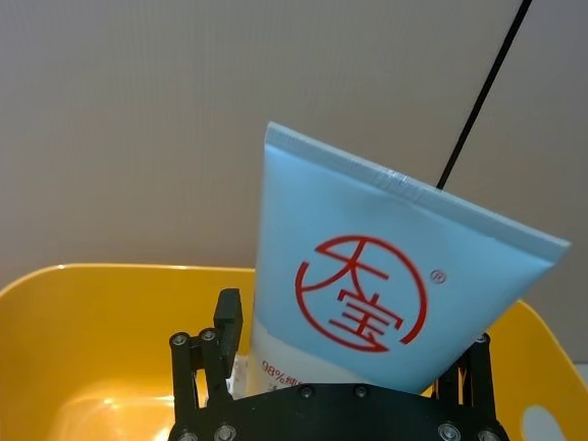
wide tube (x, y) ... (381, 293)
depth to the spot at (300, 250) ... 3.6 inches
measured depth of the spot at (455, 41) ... 6.3 inches
